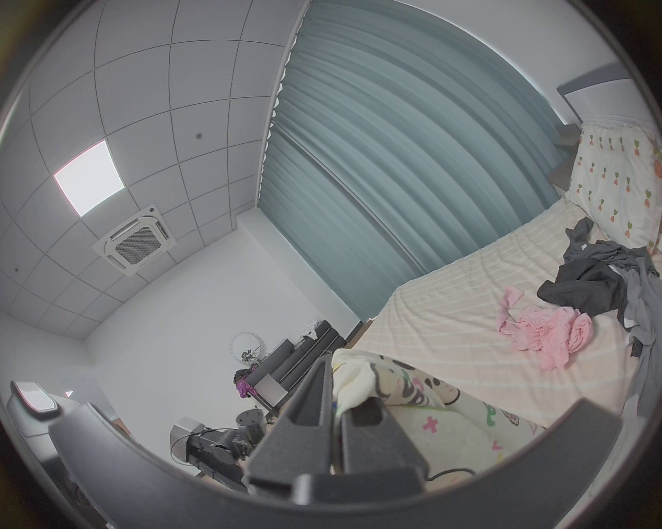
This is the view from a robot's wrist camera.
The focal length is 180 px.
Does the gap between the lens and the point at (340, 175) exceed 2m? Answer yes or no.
no
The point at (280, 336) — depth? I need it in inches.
106.9in
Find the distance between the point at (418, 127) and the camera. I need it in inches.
40.5in
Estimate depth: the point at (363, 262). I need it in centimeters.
218.8cm
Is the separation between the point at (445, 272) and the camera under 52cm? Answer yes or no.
no
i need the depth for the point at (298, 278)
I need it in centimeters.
297.5cm
